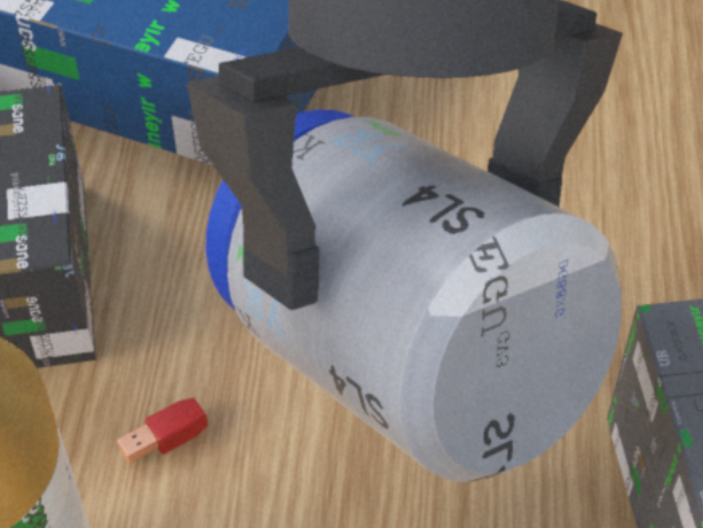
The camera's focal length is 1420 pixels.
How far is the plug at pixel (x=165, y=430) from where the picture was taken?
50.3cm
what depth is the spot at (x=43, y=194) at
50.7cm
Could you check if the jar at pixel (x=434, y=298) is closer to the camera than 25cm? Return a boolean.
False
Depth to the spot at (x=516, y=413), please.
38.7cm
